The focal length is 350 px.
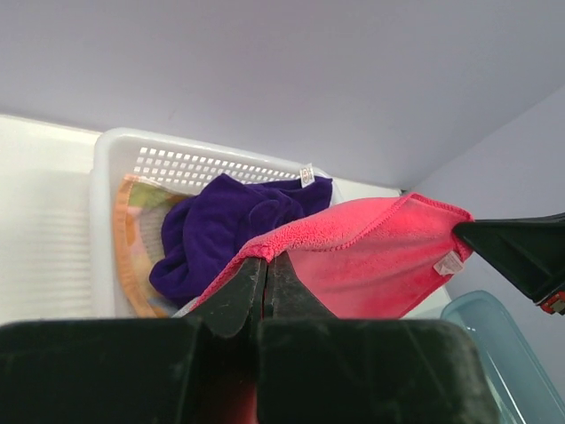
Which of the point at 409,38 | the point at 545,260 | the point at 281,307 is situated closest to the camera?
the point at 281,307

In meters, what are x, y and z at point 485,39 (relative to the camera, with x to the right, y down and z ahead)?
(0.296, -0.251, 0.504)

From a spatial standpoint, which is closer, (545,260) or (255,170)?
(545,260)

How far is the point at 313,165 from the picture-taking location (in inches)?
26.93

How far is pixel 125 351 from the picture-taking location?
0.03m

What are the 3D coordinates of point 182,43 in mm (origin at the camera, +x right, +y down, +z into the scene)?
(-111, -188, 386)

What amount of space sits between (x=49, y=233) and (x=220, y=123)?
26.4 cm

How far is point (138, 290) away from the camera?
37.4cm

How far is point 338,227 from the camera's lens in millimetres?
183

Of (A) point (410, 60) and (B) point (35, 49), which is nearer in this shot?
(B) point (35, 49)

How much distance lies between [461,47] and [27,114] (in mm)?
587

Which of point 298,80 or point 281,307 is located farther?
point 298,80

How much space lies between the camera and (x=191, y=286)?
1.200 ft

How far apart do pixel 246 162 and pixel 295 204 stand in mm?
103

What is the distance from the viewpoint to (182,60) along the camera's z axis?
404mm

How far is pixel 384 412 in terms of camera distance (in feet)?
0.09

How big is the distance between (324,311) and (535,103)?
0.83 meters

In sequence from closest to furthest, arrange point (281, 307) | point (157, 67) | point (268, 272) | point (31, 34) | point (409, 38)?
point (281, 307) → point (268, 272) → point (31, 34) → point (157, 67) → point (409, 38)

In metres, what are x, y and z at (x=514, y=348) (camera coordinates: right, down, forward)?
(0.457, 0.267, 0.671)

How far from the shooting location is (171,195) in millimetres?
430

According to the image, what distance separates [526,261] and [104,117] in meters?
0.49

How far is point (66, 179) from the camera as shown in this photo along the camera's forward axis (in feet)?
1.34

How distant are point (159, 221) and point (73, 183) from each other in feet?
0.36
